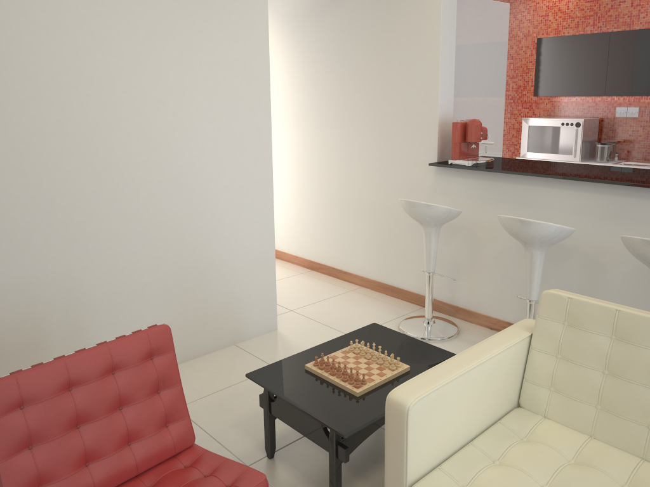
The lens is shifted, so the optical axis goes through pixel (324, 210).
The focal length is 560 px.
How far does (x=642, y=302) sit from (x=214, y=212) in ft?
8.90

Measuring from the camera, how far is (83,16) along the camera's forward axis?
300 centimetres

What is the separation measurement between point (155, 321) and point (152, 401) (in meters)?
1.40

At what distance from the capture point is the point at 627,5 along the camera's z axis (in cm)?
602

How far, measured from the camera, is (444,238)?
14.4ft

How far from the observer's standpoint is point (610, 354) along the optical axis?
2.11m

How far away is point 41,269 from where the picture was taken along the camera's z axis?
303 cm

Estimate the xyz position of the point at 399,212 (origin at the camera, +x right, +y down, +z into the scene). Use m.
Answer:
(0.62, 0.02, 4.71)

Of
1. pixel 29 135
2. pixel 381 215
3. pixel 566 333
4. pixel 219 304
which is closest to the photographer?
pixel 566 333

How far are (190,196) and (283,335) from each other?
4.17 feet

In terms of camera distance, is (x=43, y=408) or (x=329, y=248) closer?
(x=43, y=408)

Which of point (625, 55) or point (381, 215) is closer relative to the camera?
point (381, 215)

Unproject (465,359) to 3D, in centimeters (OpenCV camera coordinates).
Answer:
(53, 56, 211)

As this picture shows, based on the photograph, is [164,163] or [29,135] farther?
[164,163]

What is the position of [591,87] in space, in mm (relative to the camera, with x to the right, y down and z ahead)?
(2881, -1334, 6080)

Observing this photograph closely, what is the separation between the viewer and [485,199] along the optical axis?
13.4ft

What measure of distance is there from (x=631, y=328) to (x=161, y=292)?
2610mm

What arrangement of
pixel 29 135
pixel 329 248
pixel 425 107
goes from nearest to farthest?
pixel 29 135 < pixel 425 107 < pixel 329 248

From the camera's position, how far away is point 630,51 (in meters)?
5.74

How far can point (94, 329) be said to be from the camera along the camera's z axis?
129 inches

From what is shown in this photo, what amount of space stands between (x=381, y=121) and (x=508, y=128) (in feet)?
10.4

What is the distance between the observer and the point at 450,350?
3.86 meters

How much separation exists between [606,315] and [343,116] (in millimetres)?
3280
